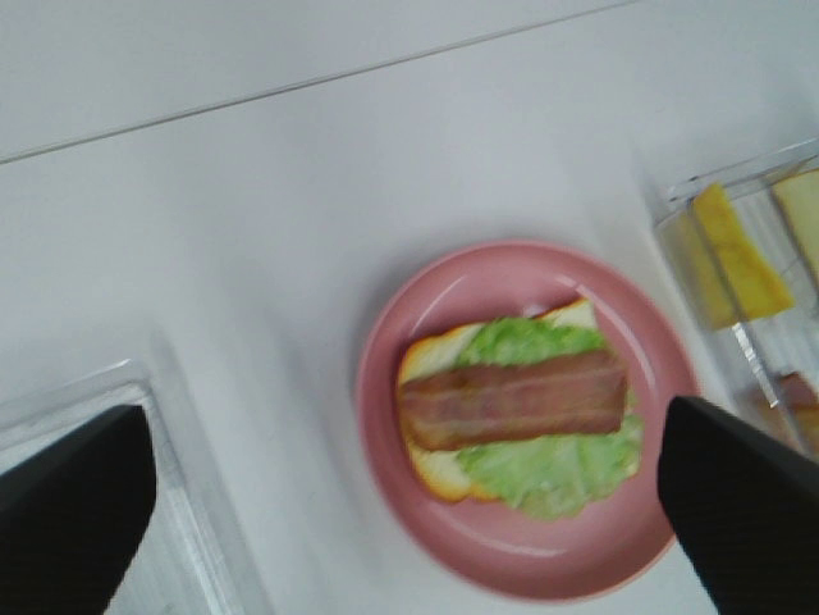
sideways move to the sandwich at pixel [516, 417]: 0.065 m to the right
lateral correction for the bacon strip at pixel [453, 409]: right
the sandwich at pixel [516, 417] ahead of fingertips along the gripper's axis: 0.206 m
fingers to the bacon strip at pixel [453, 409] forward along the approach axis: 0.203 m
